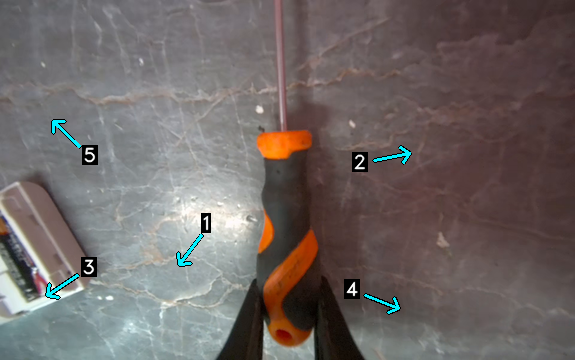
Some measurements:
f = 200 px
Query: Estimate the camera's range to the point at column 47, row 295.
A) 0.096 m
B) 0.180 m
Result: A
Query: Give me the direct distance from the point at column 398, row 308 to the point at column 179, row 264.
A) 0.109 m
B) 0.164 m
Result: A
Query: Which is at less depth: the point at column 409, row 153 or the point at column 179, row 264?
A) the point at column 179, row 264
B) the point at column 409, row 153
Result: B
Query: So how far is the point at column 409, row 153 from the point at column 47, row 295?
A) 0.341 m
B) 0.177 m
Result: B
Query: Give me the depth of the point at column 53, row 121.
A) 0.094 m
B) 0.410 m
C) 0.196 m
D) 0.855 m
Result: A
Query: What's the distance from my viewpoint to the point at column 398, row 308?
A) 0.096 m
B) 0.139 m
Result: A
